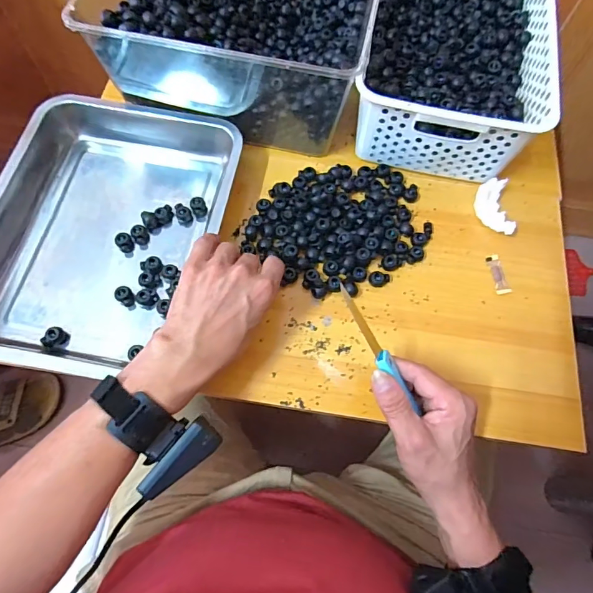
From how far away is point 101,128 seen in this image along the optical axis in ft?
1.747

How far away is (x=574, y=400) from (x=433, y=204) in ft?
0.848

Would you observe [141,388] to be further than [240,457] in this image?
No

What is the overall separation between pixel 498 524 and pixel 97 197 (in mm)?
970

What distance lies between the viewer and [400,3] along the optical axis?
55.8 cm

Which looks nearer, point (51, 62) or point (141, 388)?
point (141, 388)

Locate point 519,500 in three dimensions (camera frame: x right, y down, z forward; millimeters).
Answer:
(465, 425, 912)

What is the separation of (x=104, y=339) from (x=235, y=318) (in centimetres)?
17.7

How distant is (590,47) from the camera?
67.2 centimetres

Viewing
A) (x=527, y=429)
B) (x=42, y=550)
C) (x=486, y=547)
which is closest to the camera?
(x=42, y=550)

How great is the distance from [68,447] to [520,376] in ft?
1.367

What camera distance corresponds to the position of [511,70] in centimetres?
52.7

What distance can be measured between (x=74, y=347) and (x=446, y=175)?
46.5cm

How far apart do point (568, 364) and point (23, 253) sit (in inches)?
23.37

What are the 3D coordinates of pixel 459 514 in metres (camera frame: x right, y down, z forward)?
(0.131, 0.175, 0.352)

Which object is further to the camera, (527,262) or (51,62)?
(51,62)

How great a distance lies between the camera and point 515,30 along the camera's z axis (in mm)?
543

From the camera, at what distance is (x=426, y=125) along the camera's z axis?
463mm

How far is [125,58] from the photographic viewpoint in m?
0.465

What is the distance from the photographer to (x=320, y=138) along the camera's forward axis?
51.9 centimetres

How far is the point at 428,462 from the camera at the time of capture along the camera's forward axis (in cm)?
35.0

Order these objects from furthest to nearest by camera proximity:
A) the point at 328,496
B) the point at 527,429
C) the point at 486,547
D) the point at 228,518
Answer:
the point at 328,496 > the point at 527,429 > the point at 228,518 > the point at 486,547

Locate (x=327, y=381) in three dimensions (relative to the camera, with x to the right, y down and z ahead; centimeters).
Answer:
(3.2, 8.6, 44.1)
